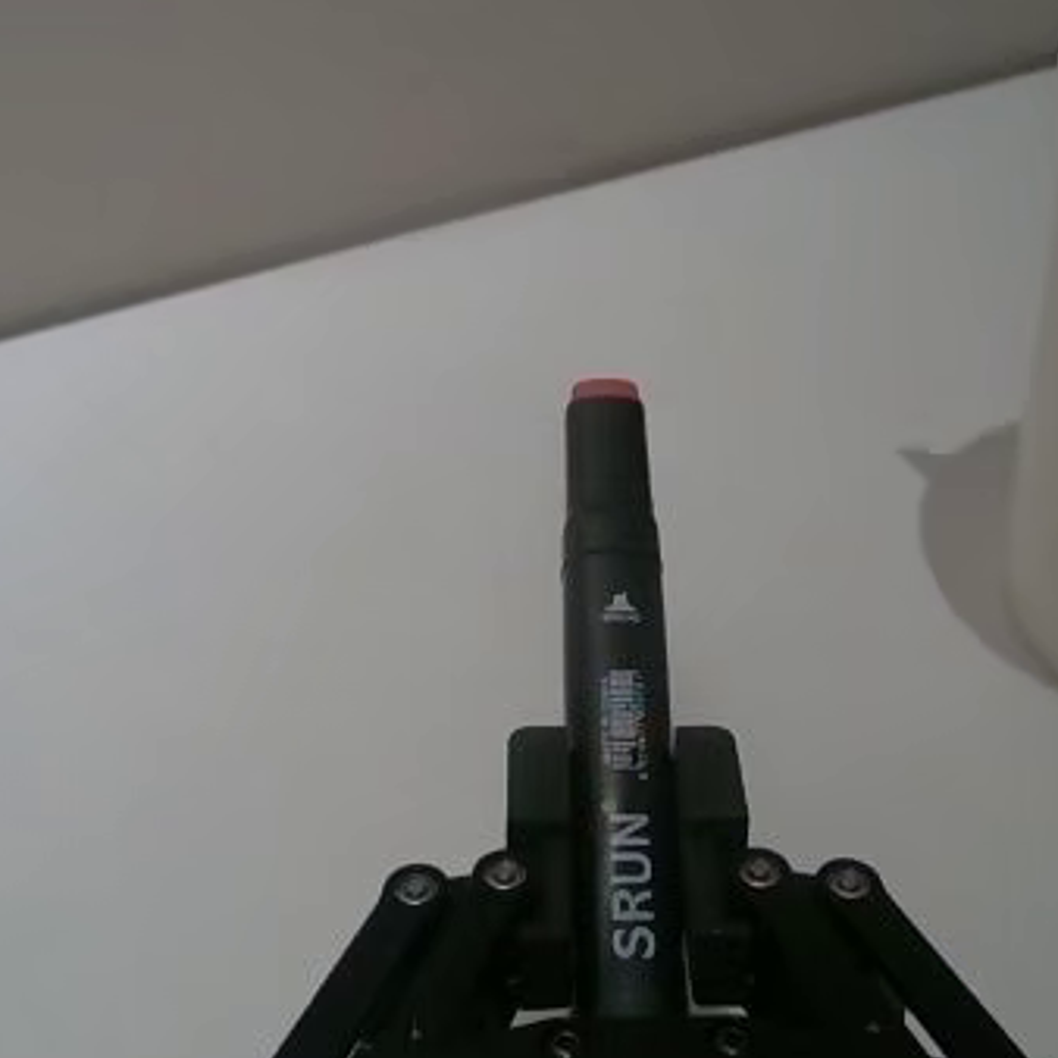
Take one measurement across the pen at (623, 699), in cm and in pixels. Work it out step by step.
Physical size ≈ 1.5 cm
Edges: (564, 702), (668, 698)
Apparent size = √((668 - 564)² + (702 - 698)²) = 104 px
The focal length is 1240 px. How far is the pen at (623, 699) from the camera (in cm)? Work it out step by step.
Depth = focal length × physical size / apparent size = 1240 × 1.5 / 104 = 17.9 cm
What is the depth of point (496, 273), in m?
0.36
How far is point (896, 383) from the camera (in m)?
0.31
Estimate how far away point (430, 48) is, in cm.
34.5
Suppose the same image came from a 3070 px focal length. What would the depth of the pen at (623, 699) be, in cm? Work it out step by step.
Depth = focal length × physical size / apparent size = 3070 × 1.5 / 104 = 44.3 cm
